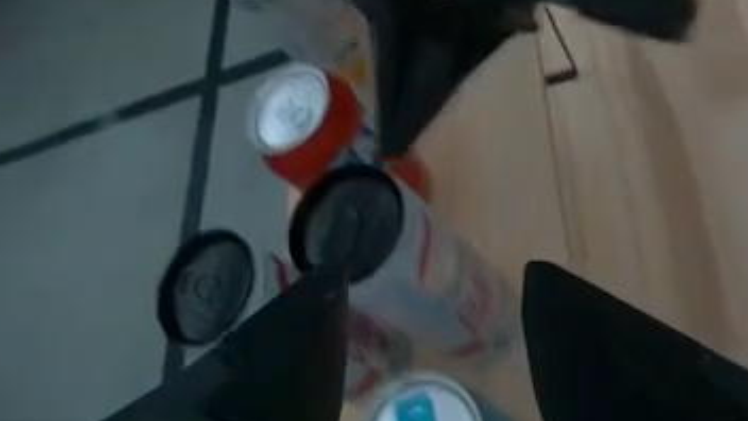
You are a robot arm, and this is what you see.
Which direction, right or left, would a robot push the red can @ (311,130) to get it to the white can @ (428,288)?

right

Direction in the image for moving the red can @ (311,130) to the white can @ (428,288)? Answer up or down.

down

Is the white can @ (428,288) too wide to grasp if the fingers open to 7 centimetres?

no

